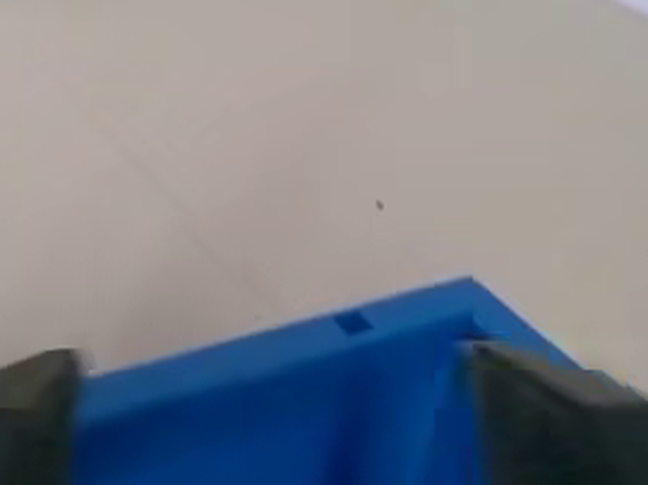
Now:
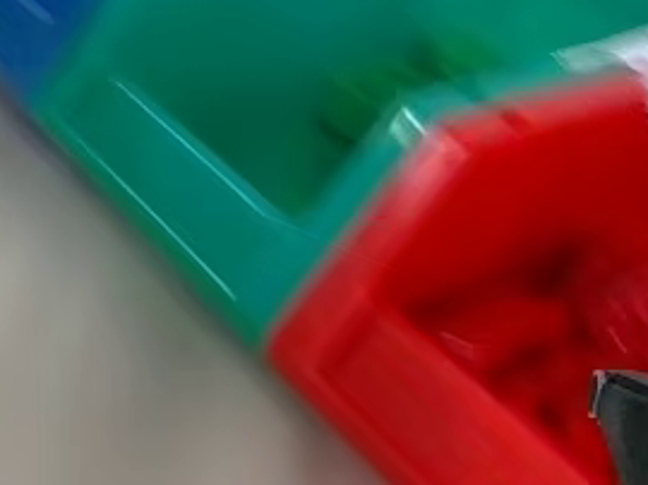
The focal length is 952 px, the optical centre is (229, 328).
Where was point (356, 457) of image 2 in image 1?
out of view
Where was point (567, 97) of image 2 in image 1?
out of view
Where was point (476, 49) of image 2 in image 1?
out of view
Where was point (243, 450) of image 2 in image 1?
out of view
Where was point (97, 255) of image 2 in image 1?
out of view
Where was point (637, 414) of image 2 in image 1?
on the gripper
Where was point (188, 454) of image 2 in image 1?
out of view
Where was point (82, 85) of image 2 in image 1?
out of view
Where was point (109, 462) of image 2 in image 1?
out of view
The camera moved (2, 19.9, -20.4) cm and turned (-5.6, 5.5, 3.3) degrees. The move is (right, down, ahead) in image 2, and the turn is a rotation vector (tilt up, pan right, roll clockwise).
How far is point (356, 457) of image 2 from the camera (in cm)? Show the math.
Match in image 1: out of view, so can't triangulate
Depth by eye ≈ 23.1 cm
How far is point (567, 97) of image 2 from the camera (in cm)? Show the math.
Match in image 1: out of view, so can't triangulate
Depth by eye ≈ 22.3 cm
